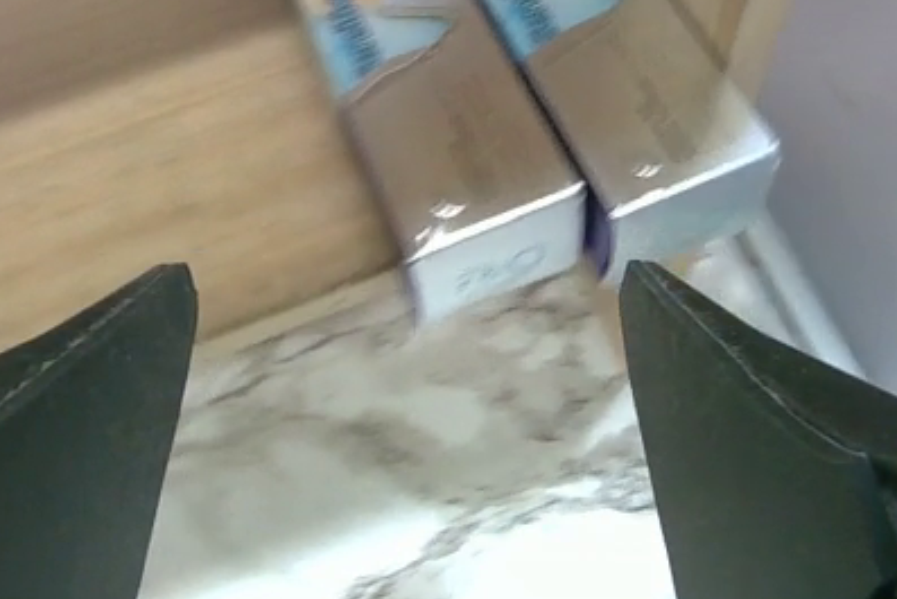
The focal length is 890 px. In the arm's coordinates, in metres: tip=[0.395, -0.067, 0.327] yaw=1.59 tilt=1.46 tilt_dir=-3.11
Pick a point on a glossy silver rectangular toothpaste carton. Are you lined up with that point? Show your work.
Glossy silver rectangular toothpaste carton: at (475, 184)
Where the gripper would land if lowered vertically: (511, 583)
Gap right in the image ≈ 0.008 m, ignoring height (the point only appears left of the landing spot because of the viewpoint)
Gap up in the image ≈ 0.055 m
Image right, in the arm's axes = (cos(yaw), sin(yaw)) = (cos(1.59), sin(1.59)) = (-0.019, 1.000)
Image up, in the arm's axes = (-sin(yaw), cos(yaw)) = (-1.000, -0.019)
Move = gap right · image right + gap up · image up = 0.008 · (-0.019, 1.000) + 0.055 · (-1.000, -0.019) = (-0.055, 0.007) m
New position = tip + move = (0.395, -0.067) + (-0.055, 0.007) = (0.340, -0.060) m
Length of the move = √((-0.055)² + 0.007²) = 0.055 m
Lined up (within 0.02 m)? 0.055 ≥ 0.02, so no
